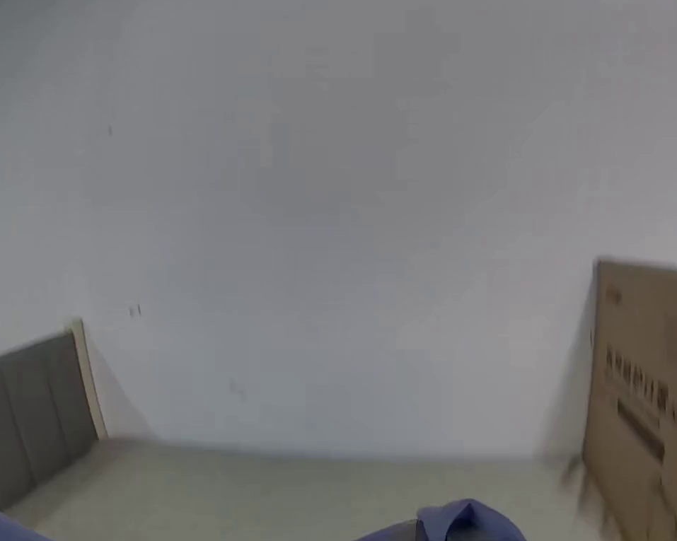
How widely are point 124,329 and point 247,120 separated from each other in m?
0.704

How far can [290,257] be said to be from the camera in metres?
0.998

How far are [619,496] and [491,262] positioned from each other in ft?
1.936

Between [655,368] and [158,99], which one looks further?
[158,99]

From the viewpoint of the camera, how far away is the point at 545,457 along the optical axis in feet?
2.741

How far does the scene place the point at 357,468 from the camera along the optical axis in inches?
35.57

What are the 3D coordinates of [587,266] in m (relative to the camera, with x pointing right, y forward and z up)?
(0.569, 0.812, 0.028)

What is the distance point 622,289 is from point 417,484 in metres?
0.622

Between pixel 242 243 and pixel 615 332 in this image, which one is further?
pixel 242 243

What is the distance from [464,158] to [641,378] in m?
0.605

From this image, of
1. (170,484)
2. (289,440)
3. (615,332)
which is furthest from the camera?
(289,440)

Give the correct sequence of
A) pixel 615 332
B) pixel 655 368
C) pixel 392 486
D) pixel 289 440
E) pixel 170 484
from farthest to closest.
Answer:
pixel 289 440 → pixel 170 484 → pixel 392 486 → pixel 615 332 → pixel 655 368

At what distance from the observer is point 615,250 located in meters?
0.790

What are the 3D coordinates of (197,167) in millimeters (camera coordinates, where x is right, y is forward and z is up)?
(-385, 1053, 284)

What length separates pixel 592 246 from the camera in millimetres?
806

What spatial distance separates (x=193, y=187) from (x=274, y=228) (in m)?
0.272

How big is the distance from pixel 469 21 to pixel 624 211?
1.963 feet

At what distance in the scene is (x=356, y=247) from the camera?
3.128 feet

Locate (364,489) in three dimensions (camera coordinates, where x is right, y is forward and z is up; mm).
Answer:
(41, 802, -481)

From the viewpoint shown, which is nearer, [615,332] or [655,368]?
[655,368]

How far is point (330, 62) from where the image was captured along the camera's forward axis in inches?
37.23

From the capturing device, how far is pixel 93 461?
100.3cm

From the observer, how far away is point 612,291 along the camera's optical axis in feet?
2.370
